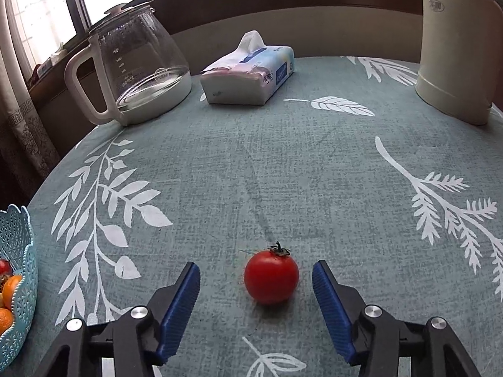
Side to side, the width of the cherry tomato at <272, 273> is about 1 in.
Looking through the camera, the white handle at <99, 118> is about 12 in away.
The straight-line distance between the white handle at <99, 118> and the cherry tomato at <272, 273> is 14 in.
